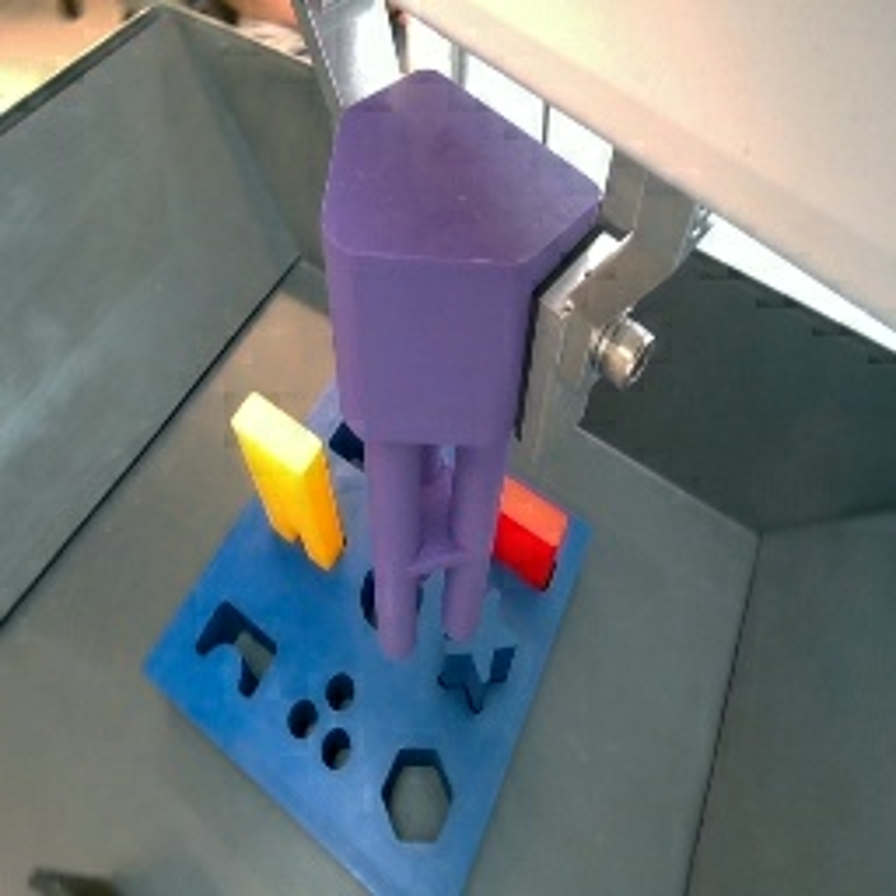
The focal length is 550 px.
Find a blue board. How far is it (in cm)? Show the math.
Location: (313, 719)
Endpoints: (188, 601), (524, 723)
Size in the image = √((524 - 188)² + (723 - 601)²) = 357 px
Real size ≈ 23.5 cm
Depth = focal length · real size / size in the image = 550 · 23.5 / 357 = 36.2 cm
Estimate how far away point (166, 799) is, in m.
0.370
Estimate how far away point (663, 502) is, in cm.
47.4
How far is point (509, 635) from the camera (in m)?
0.321
